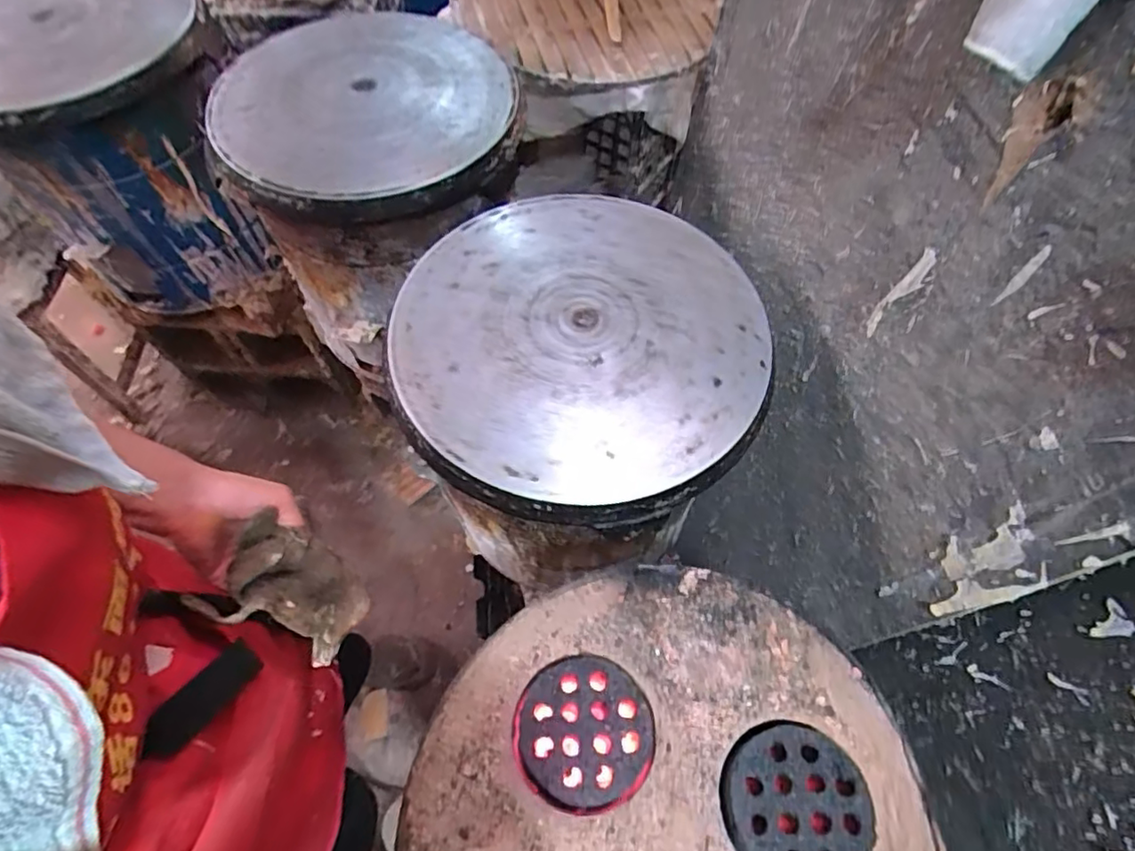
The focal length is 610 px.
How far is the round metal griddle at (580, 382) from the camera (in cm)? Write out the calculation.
Edge pixels: (386, 359), (774, 359)
Actual span ≈ 38.5 cm
Span in pixels = 774 − 386 = 388 px
Distance from the camera = focal length × actual span / span in pixels = 610 × 38.5 / 388 = 60.5 cm
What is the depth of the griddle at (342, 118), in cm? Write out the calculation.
Edge pixels: (204, 126), (520, 106)
Actual span ≈ 39.8 cm
Span in pixels = √((520 − 204)² + (126 − 106)²) = 317 px
Distance from the camera = focal length × actual span / span in pixels = 610 × 39.8 / 317 = 76.6 cm
